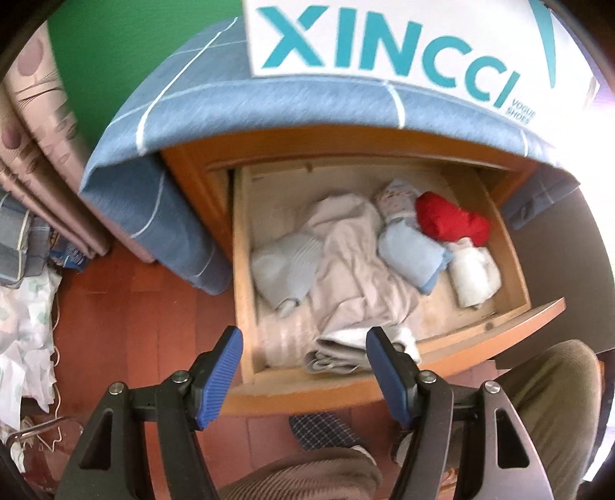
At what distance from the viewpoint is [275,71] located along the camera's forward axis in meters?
0.10

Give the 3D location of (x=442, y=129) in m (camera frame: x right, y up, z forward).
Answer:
(0.079, 0.077, 0.102)

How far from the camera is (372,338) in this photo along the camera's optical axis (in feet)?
0.34

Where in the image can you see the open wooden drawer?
(500, 331)

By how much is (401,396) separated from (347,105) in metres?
0.12

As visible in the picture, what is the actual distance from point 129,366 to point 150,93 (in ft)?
2.17

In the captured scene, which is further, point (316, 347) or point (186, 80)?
point (316, 347)

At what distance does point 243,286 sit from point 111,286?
638 mm

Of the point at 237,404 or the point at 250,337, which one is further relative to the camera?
the point at 250,337

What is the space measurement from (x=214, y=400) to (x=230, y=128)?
0.371 ft

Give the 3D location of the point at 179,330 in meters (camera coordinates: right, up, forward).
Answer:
(-0.313, -0.168, 0.521)

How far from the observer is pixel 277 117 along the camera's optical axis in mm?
92

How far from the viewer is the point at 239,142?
16.7 centimetres

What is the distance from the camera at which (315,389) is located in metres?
0.14

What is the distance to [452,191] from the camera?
0.36 metres

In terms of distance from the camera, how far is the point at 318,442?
0.38 m

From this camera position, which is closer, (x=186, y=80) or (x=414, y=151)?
(x=186, y=80)

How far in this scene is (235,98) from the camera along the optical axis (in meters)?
0.09
